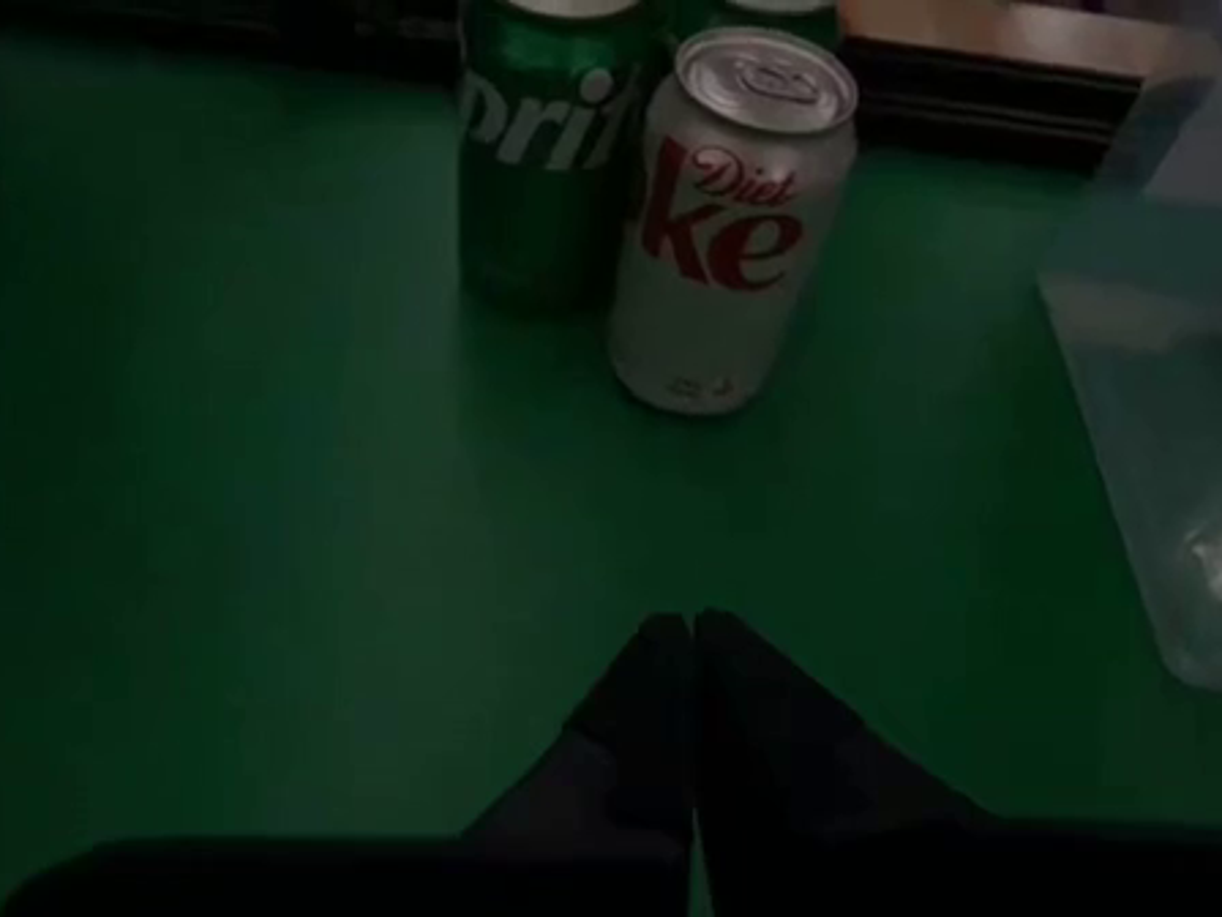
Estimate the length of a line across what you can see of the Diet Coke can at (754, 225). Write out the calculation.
Real span ≈ 5.8 cm
Edge pixels: (639, 205), (824, 238)
Apparent span = √((824 − 639)² + (238 − 205)²) = 188 px
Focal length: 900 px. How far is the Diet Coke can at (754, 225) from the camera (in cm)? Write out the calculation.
Depth = focal length × real span ÷ apparent span = 900 × 5.8 ÷ 188 = 27.8 cm
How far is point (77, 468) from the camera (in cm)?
30.0
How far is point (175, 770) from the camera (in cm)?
24.7
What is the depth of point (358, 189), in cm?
40.1
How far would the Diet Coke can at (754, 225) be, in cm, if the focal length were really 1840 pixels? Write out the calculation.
Depth = focal length × real span ÷ apparent span = 1840 × 5.8 ÷ 188 = 56.8 cm
